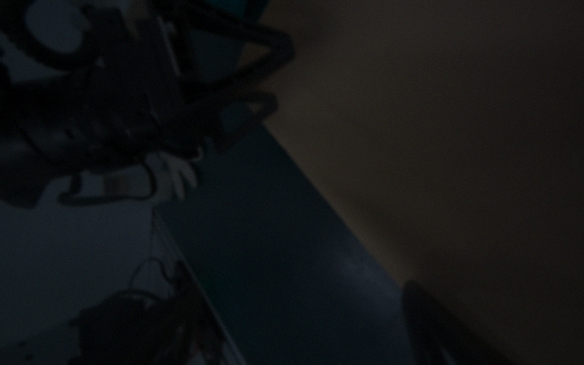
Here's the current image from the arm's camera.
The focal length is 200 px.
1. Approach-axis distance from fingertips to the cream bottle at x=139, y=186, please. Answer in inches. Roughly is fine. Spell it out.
Twelve inches.
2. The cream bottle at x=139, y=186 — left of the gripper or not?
Yes.
